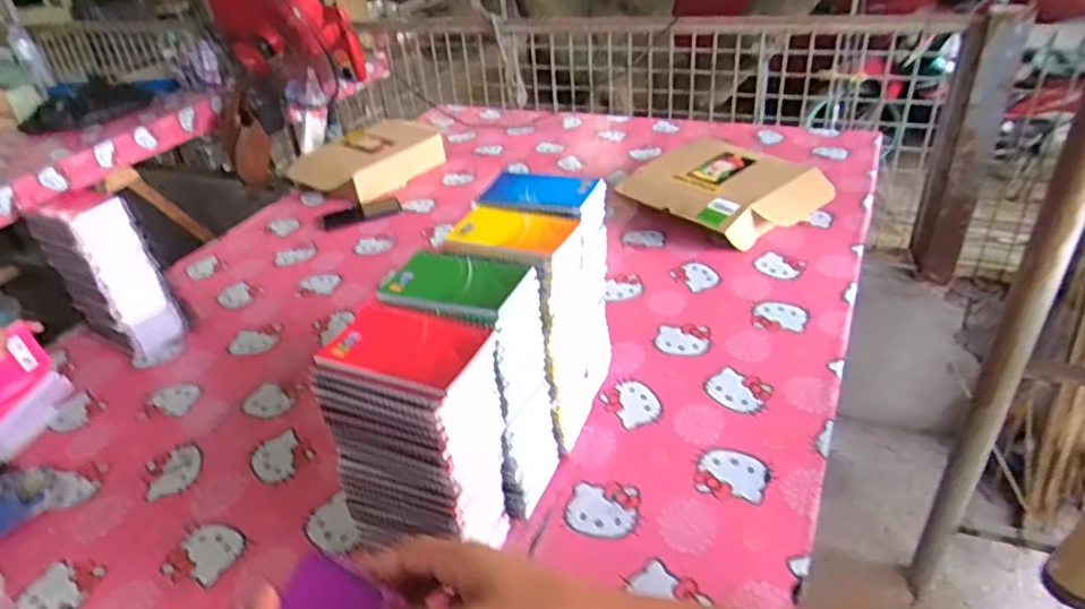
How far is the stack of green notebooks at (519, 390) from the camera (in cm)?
70.2
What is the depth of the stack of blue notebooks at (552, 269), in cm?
83.8
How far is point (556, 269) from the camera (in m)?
0.72
